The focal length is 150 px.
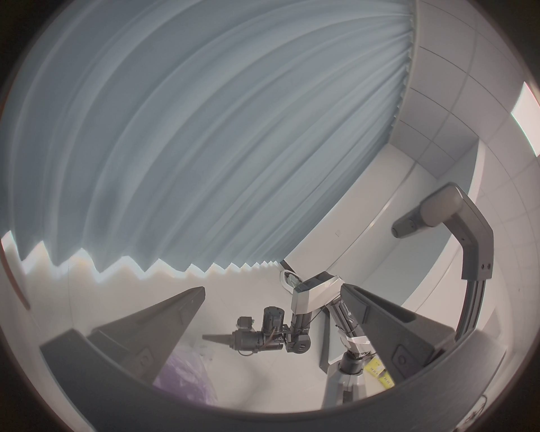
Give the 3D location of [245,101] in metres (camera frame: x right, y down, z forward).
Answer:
(-0.081, -0.372, 0.393)

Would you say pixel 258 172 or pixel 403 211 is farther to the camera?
pixel 403 211

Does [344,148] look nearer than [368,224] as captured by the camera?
Yes

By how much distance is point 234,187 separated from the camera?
0.60 meters

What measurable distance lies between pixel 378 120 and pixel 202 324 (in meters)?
2.03

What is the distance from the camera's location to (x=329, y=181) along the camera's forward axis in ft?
3.90

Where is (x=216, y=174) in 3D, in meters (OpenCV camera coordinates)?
(-0.184, -0.145, 0.473)

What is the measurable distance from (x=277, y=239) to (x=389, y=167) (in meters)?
1.94

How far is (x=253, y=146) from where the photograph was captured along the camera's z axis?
1.791 ft

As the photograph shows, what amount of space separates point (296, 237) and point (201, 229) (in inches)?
49.68

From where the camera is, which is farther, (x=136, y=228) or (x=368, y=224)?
(x=368, y=224)

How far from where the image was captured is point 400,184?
5.251 feet

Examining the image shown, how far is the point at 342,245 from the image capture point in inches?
73.75

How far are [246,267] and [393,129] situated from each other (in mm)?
2637

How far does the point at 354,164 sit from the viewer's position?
52.49 inches

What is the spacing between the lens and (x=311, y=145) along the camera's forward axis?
0.71 metres

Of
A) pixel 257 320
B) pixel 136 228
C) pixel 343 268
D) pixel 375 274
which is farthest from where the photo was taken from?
pixel 343 268

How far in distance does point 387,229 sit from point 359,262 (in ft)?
1.93

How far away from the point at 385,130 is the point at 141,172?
2236 mm

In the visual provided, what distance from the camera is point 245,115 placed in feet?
1.38

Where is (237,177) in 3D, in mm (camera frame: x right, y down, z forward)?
(-136, -162, 588)

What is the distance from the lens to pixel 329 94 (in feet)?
1.74

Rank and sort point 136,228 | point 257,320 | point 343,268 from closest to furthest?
point 136,228, point 257,320, point 343,268
